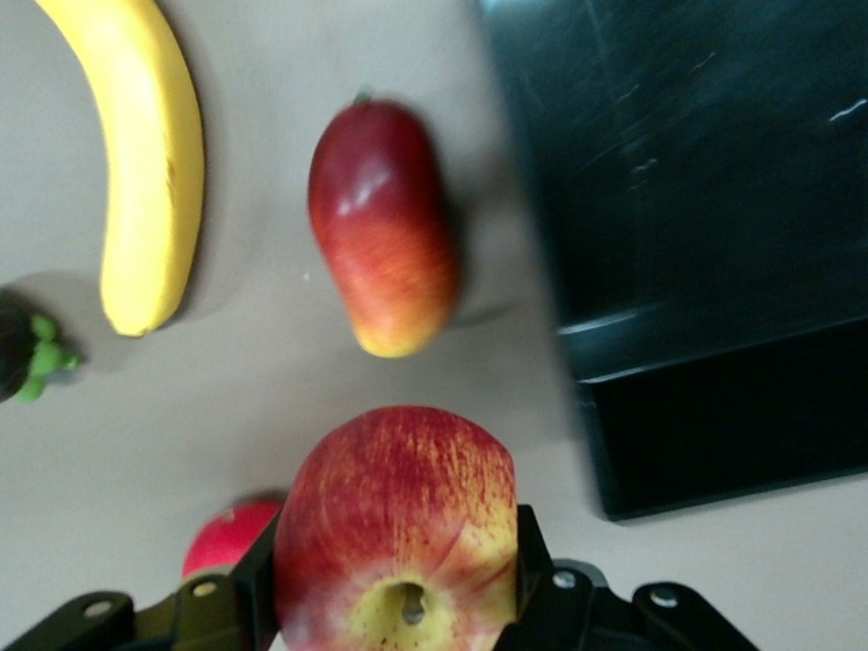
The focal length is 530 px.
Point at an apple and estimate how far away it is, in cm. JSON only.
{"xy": [396, 539], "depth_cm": 12.0}
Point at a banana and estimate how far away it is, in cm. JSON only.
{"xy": [122, 40], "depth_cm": 21.4}
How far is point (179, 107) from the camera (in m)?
0.234
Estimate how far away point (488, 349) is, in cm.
30.3
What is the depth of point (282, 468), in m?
0.345
